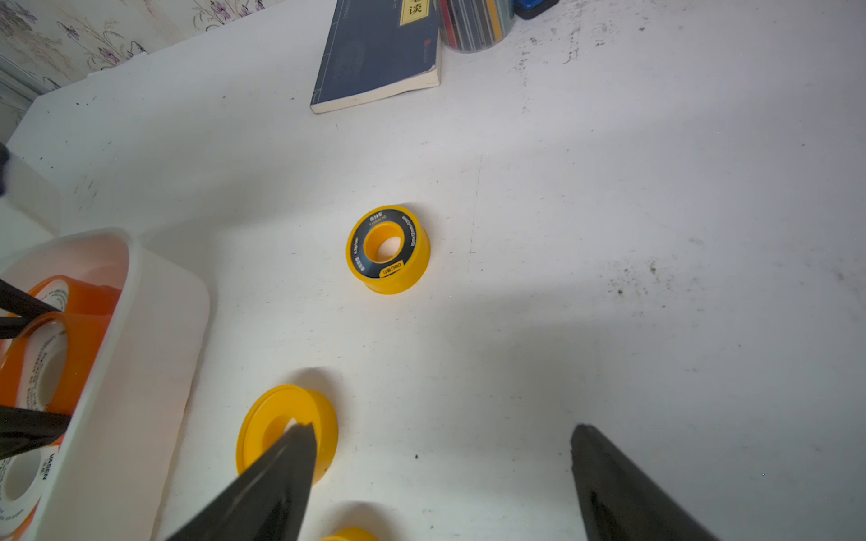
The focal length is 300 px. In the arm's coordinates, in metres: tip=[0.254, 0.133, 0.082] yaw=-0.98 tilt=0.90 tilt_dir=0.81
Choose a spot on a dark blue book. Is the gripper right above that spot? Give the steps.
Dark blue book: at (375, 52)
Where the gripper would land: (474, 429)
Gap right in the image ≈ -0.083 m
Gap up in the image ≈ 0.306 m
Image right, in the arm's axes = (cos(yaw), sin(yaw)) = (cos(-0.98), sin(-0.98)) = (0.557, -0.830)
Image up, in the arm's axes = (-sin(yaw), cos(yaw)) = (0.830, 0.557)
Move = gap right · image right + gap up · image up = -0.083 · (0.557, -0.830) + 0.306 · (0.830, 0.557) = (0.208, 0.239) m
New position = tip + move = (0.254, 0.133) + (0.208, 0.239) = (0.462, 0.372) m
Length of the move = √(0.208² + 0.239²) = 0.317 m
Lined up (within 0.02 m)? 0.317 ≥ 0.02, so no
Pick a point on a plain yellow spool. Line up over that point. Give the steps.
Plain yellow spool: at (262, 416)
Where the gripper would land: (474, 429)
Gap right in the image ≈ -0.126 m
Gap up in the image ≈ 0.004 m
Image right, in the arm's axes = (cos(yaw), sin(yaw)) = (cos(-0.98), sin(-0.98)) = (0.557, -0.830)
Image up, in the arm's axes = (-sin(yaw), cos(yaw)) = (0.830, 0.557)
Move = gap right · image right + gap up · image up = -0.126 · (0.557, -0.830) + 0.004 · (0.830, 0.557) = (-0.067, 0.107) m
New position = tip + move = (0.254, 0.133) + (-0.067, 0.107) = (0.187, 0.240) m
Length of the move = √((-0.067)² + 0.107²) = 0.126 m
Lined up already (within 0.02 m)? 0.126 ≥ 0.02, so no
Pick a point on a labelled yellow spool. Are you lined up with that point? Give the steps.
Labelled yellow spool: at (388, 248)
Where the gripper would land: (474, 429)
Gap right in the image ≈ -0.056 m
Gap up in the image ≈ 0.105 m
Image right, in the arm's axes = (cos(yaw), sin(yaw)) = (cos(-0.98), sin(-0.98)) = (0.557, -0.830)
Image up, in the arm's axes = (-sin(yaw), cos(yaw)) = (0.830, 0.557)
Move = gap right · image right + gap up · image up = -0.056 · (0.557, -0.830) + 0.105 · (0.830, 0.557) = (0.056, 0.105) m
New position = tip + move = (0.254, 0.133) + (0.056, 0.105) = (0.310, 0.238) m
Length of the move = √(0.056² + 0.105²) = 0.119 m
Lined up (within 0.02 m)? 0.119 ≥ 0.02, so no
